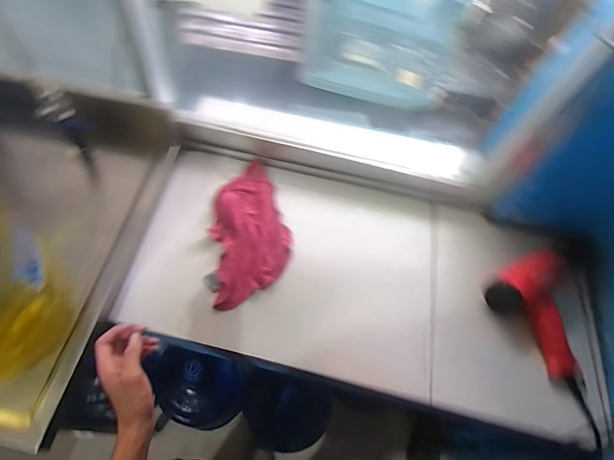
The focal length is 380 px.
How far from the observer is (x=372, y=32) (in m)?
0.59

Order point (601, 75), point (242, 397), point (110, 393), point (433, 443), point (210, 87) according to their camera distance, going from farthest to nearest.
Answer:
point (433, 443)
point (242, 397)
point (210, 87)
point (601, 75)
point (110, 393)

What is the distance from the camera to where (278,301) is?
0.71 metres

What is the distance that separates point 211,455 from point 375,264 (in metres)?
0.96

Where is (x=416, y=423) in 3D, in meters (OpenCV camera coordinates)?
(0.371, 0.667, 1.345)

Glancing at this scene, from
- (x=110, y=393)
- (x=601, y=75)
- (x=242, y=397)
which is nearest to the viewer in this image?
(x=110, y=393)

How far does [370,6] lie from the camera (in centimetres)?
55.6

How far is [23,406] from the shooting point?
1.755 feet

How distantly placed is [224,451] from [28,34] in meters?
1.30

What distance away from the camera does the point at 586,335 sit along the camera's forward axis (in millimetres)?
755

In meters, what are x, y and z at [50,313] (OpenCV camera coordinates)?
(-0.402, 0.132, 0.560)

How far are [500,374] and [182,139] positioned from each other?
0.76 metres

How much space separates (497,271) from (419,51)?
43.2 cm

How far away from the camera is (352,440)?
132.4 centimetres

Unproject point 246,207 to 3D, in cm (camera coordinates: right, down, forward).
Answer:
(-12.6, -4.7, 77.3)

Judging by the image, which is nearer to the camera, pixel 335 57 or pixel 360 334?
pixel 335 57

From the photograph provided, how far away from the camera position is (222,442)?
1275 millimetres

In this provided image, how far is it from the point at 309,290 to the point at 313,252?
0.08 metres

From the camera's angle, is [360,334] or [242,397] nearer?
[360,334]

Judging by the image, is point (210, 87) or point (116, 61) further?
point (210, 87)

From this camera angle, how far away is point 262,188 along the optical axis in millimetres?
808

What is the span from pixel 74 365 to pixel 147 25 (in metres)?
0.58

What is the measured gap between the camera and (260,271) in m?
0.72
